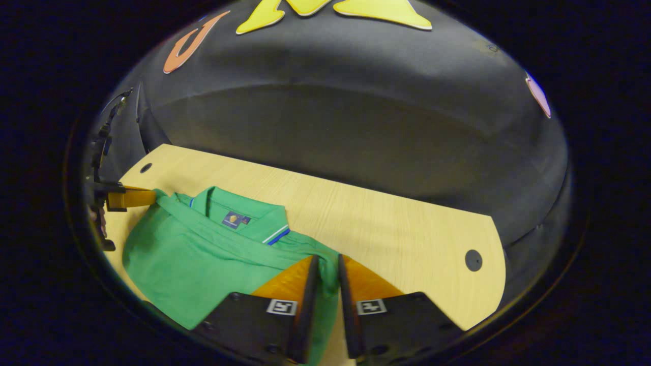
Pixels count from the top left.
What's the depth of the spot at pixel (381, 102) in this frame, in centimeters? About 19.4 centimeters from the camera.
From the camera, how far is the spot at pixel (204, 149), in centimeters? Approximately 35.9 centimeters.
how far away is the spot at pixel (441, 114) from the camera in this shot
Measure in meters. The depth is 0.172 meters.
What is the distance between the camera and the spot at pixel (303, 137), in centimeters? It's roughly 27.1 centimeters from the lens.
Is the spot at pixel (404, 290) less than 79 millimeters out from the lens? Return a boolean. False
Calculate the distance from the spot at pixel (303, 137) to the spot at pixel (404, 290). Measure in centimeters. Approximately 30.5 centimeters.
